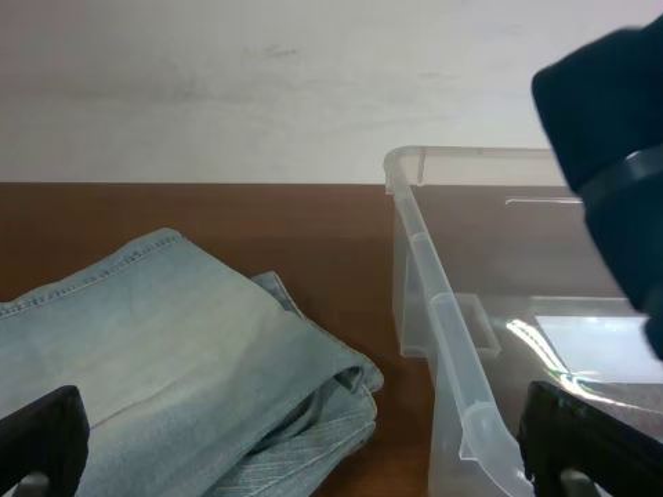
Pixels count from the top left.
how far to the light-blue denim garment seen at (231, 409) from gripper tips in each direction Answer: left by 1.6 inches; down by 4.5 inches; forward by 4.4 inches
